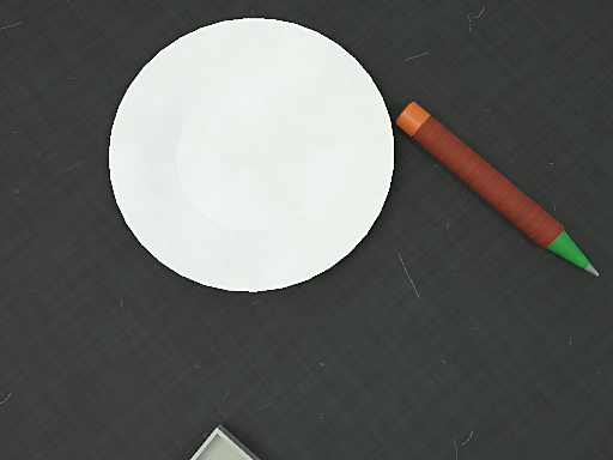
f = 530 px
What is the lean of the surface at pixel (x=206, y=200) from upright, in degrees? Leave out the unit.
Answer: 90
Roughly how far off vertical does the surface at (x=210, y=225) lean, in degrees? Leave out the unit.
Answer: 66
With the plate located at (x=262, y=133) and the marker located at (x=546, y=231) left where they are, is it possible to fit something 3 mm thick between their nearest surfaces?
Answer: Yes.
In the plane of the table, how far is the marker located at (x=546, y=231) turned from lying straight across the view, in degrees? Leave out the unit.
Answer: 43
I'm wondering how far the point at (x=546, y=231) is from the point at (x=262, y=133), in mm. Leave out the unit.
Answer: 178
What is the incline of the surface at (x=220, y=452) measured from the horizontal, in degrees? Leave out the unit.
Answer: 0
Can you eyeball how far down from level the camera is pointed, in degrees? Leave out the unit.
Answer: 80
